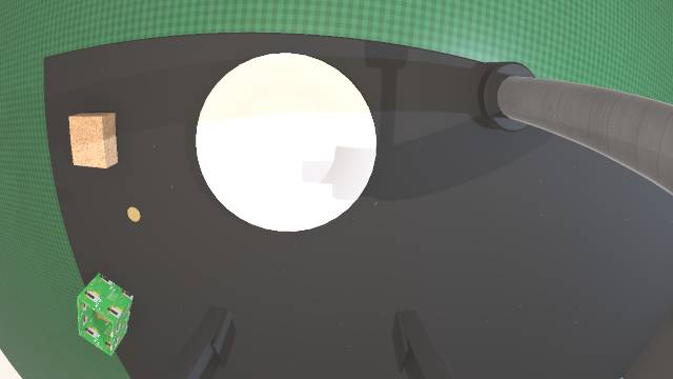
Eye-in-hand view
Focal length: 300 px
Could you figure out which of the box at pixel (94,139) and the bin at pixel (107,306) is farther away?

bin

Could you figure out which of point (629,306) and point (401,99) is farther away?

point (629,306)

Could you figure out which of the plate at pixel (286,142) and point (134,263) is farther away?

point (134,263)

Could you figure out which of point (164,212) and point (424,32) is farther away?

point (424,32)

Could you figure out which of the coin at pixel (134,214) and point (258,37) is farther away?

coin at pixel (134,214)

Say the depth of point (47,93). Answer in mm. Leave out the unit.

304

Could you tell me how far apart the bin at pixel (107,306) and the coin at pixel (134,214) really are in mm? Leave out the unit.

186

